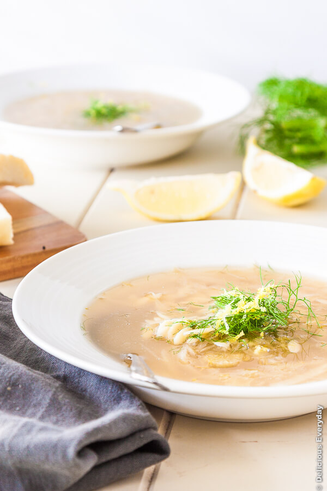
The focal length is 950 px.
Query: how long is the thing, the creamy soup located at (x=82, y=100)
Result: 16.7 cm.
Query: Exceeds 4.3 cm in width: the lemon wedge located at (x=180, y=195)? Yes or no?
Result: No.
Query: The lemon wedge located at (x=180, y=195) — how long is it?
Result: 9.0 cm.
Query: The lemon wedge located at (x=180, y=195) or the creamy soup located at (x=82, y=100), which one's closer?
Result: The lemon wedge.
